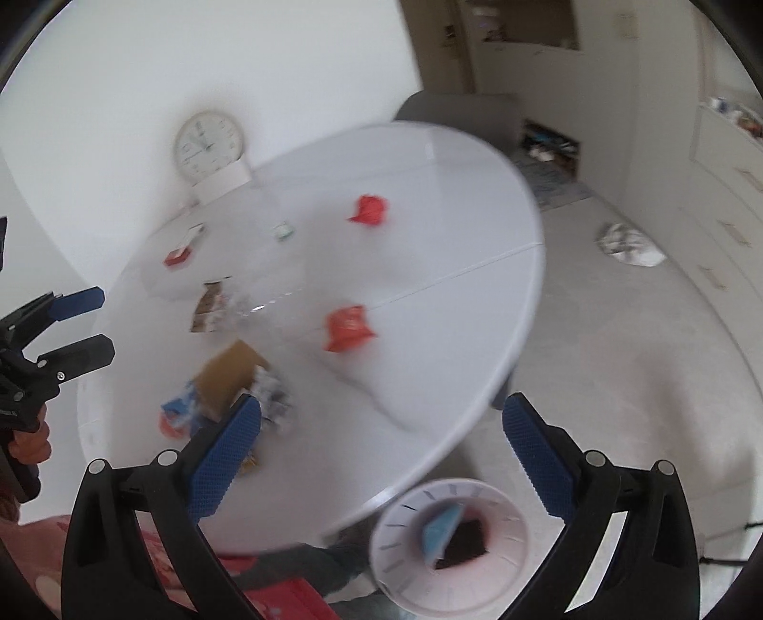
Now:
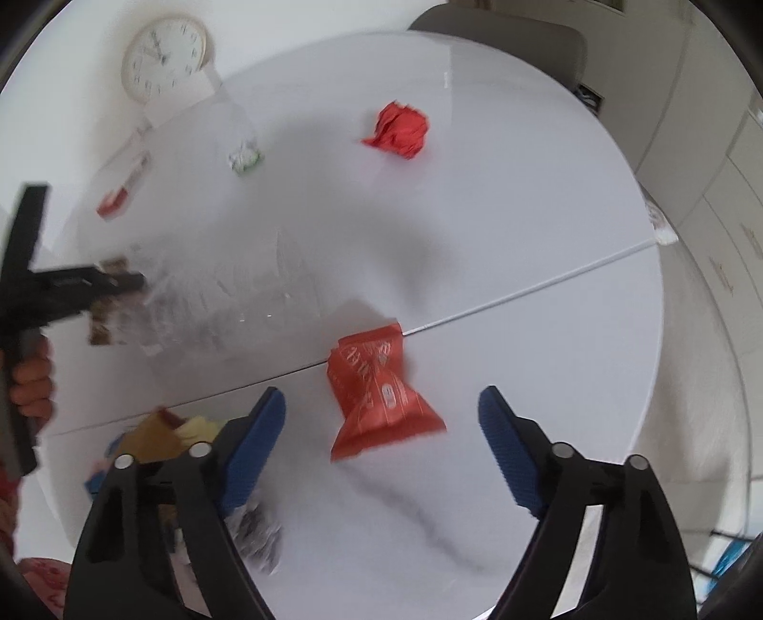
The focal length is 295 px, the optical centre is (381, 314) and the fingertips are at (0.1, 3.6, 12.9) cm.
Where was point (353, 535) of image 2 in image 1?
[333, 404]
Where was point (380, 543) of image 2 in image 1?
[348, 408]
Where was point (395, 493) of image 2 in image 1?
[357, 380]
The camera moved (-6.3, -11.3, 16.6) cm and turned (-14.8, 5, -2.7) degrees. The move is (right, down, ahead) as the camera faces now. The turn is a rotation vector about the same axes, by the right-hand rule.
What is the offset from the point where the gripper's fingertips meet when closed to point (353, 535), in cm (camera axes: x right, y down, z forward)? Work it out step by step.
Match in image 1: (333, 404)
Lens distortion: too large to triangulate
Estimated depth ≈ 13.7 cm
Right of the camera ≈ -1.7 cm
Down from the camera ≈ 13.1 cm
Offset = (right, down, depth) - fingertips = (-1.7, 13.1, 13.7) - (0.1, 3.6, 12.9) = (-1.8, 9.5, 0.8) cm
Would closing now pinch that exact spot? no
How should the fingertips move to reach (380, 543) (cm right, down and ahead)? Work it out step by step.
Match in image 1: (348, 408)
Lens distortion: too large to triangulate
Estimated depth ≈ 13.4 cm
Right of the camera ≈ 0.0 cm
Down from the camera ≈ 13.5 cm
Offset = (right, down, depth) - fingertips = (0.0, 13.5, 13.4) - (0.1, 3.6, 12.9) = (-0.1, 9.9, 0.5) cm
Would closing now pinch that exact spot? no
